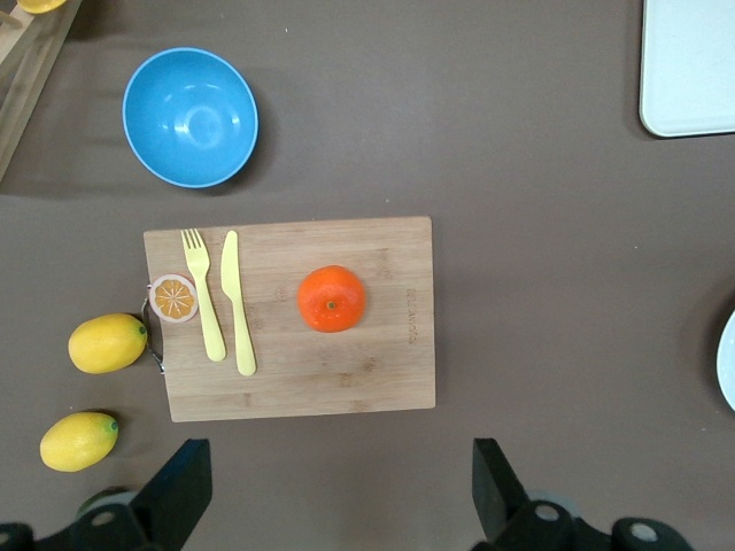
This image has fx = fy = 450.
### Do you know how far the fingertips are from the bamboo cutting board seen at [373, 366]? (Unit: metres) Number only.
0.381

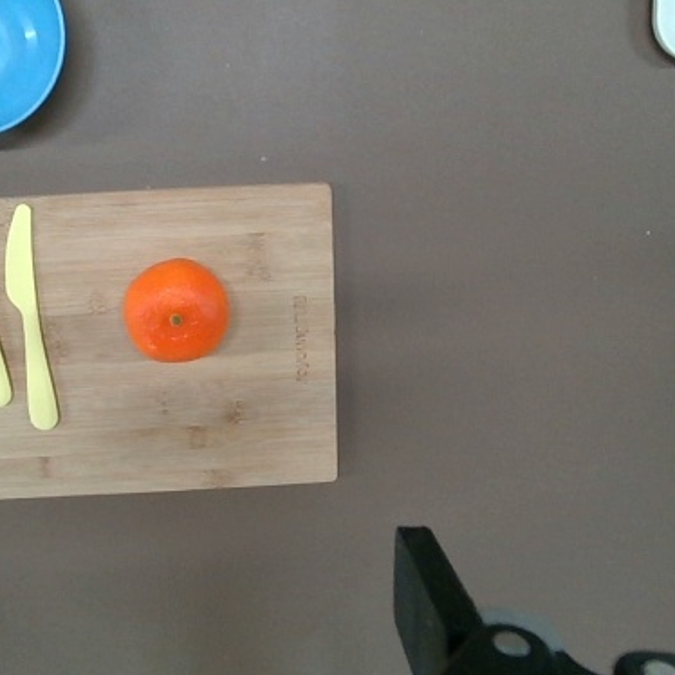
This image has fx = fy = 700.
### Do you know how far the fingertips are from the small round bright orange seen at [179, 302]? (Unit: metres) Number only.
0.315

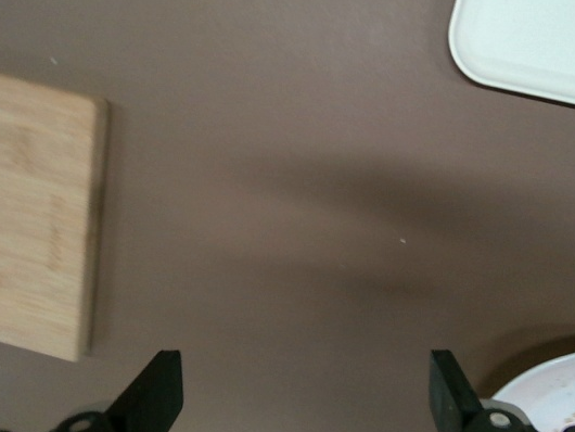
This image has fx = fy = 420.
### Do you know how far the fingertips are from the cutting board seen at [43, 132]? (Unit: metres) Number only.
0.298

